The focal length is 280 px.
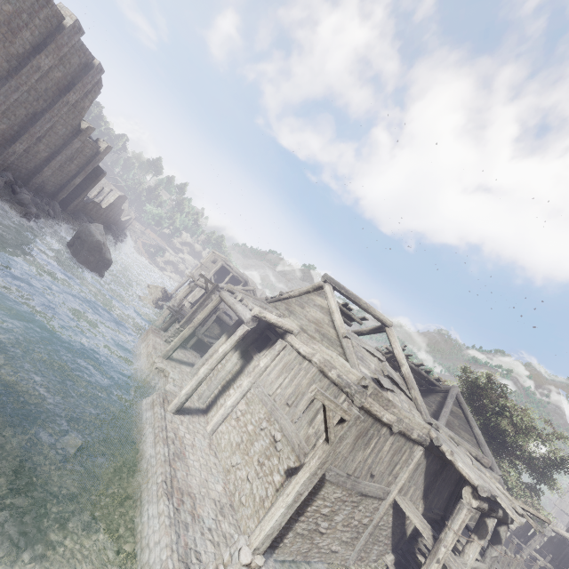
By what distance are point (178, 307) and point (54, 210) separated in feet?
66.3

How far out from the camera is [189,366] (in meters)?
17.3

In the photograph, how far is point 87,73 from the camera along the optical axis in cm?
2345

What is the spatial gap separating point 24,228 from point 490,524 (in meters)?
33.1

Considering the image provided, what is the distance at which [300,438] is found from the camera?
9344mm

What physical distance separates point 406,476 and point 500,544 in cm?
507

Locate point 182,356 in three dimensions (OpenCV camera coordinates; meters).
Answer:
(-6.38, 4.49, 17.84)

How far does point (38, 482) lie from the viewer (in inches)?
268

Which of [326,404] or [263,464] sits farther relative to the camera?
[263,464]

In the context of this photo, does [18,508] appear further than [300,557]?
No

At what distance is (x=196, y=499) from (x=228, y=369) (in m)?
6.21

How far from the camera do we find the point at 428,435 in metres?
11.6

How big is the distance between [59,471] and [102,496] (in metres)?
1.30

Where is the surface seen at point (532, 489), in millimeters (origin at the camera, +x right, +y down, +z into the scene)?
(19677, 16286, 22609)

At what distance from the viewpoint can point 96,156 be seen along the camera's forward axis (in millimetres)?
32719

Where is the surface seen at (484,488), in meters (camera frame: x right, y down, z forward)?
(6.66, 6.77, 9.45)

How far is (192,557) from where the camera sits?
6738 mm

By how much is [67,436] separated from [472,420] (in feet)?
69.9

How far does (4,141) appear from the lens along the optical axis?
22.3 m

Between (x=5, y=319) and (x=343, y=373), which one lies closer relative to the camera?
(x=343, y=373)

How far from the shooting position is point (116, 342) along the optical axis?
54.8ft

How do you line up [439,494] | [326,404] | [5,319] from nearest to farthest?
[326,404], [5,319], [439,494]

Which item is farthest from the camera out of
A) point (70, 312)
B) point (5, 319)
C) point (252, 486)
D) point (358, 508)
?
point (70, 312)
